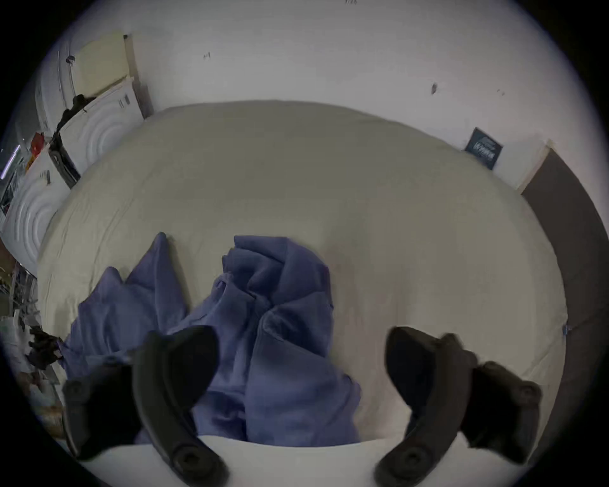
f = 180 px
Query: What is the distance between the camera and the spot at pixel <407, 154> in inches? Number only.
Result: 13.1
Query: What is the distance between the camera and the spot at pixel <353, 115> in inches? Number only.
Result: 18.4
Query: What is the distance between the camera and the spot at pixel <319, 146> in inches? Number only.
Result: 12.5
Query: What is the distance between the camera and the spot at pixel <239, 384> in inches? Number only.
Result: 4.0
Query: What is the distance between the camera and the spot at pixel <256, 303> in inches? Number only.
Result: 7.0
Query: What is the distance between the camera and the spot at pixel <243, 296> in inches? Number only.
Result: 6.9
